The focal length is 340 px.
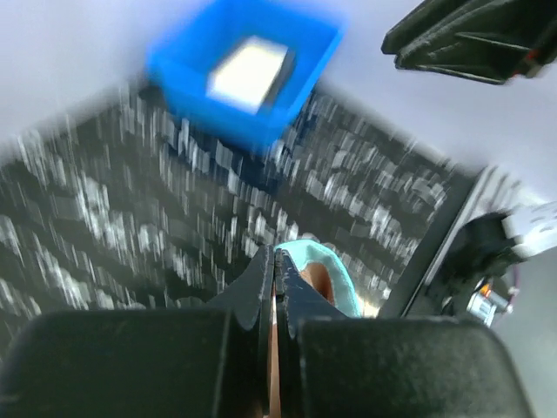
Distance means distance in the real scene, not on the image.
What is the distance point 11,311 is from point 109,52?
1.655ft

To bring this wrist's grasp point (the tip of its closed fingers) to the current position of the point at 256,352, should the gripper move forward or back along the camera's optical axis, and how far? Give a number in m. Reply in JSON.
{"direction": "back", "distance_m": 0.099}

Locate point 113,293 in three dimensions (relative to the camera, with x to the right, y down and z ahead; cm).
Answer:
(-24.3, 11.9, 49.3)

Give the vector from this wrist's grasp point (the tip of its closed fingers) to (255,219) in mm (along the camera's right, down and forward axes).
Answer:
(-41, -7, 445)

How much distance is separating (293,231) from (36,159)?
1.496 ft

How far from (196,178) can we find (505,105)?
2.145ft

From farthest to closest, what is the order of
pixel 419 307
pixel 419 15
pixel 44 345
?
1. pixel 419 307
2. pixel 419 15
3. pixel 44 345

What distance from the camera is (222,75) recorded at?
2.277 feet

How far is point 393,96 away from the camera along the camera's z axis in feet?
2.752

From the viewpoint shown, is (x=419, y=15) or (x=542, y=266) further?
(x=542, y=266)

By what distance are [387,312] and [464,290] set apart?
0.501ft

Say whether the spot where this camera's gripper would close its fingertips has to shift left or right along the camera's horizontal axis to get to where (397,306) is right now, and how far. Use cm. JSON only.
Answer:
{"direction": "right", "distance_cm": 19.8}

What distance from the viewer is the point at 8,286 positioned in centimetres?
47.2

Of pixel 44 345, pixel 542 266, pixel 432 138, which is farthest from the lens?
pixel 432 138

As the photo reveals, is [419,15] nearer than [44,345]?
No

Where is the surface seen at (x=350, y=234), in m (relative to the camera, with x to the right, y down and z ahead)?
(0.127, 0.041, 0.614)

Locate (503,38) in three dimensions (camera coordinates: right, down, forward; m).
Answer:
(0.133, -0.103, 0.199)

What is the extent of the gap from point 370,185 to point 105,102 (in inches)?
21.40

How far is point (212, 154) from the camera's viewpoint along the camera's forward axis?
2.108 ft

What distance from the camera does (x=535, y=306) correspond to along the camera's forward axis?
2.023 ft

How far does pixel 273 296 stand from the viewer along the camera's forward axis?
0.091 metres

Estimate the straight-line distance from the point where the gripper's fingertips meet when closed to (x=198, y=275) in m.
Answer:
0.407

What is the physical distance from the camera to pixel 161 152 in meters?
0.623

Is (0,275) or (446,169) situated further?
(446,169)

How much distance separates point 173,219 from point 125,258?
0.311 feet

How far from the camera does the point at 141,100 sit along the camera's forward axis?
673 mm

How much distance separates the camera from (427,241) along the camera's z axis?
63.8 cm
